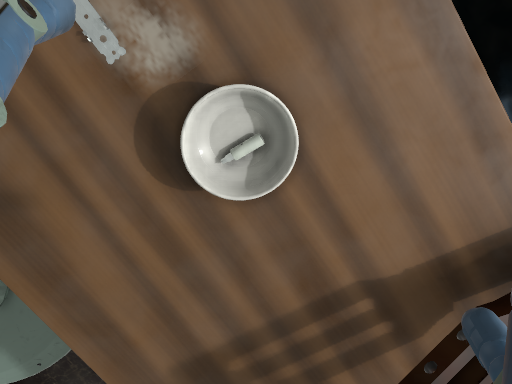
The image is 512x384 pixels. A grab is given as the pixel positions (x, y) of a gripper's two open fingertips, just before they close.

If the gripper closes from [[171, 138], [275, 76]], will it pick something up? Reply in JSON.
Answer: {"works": true}

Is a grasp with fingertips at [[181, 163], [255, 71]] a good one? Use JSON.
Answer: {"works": true}

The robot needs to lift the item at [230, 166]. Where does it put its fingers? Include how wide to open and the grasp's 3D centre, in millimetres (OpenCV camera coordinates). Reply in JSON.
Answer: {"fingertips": [[219, 72], [299, 161]], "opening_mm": 90, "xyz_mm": [4, -55, 341]}

